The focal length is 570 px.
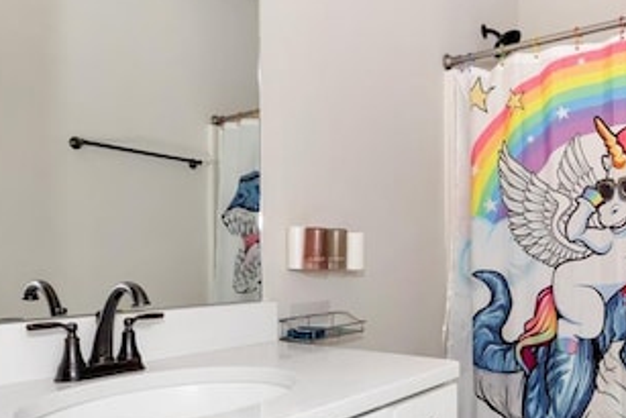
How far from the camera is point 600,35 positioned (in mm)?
2178

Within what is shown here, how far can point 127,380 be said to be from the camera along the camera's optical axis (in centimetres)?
104

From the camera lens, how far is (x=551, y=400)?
1.71 m

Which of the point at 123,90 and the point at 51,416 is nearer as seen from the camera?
the point at 51,416

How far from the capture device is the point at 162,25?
4.43 ft

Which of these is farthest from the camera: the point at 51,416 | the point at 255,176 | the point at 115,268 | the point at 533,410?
the point at 533,410

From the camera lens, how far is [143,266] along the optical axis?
126cm

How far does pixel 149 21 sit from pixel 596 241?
1341 millimetres

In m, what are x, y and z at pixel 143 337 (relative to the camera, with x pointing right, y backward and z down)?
(-0.34, -1.21, 0.27)

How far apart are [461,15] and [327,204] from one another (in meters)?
1.08

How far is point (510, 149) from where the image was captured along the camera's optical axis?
1879 millimetres

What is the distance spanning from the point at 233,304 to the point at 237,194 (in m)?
0.26

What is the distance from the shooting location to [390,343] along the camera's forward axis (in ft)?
5.82

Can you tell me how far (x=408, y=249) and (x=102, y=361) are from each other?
1080 millimetres

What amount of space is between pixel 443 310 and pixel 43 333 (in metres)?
1.34

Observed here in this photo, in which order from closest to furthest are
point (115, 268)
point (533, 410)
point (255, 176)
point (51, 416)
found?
1. point (51, 416)
2. point (115, 268)
3. point (255, 176)
4. point (533, 410)

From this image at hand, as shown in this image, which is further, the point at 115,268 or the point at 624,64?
the point at 624,64

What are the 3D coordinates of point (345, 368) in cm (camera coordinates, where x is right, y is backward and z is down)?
(7, -107, 30)

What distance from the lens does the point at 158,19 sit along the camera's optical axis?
1346mm

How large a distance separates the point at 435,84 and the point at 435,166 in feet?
0.95

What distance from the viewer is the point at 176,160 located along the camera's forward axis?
1345 millimetres

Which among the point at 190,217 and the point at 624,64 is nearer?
the point at 190,217

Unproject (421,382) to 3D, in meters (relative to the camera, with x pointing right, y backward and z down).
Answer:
(0.20, -1.00, 0.31)
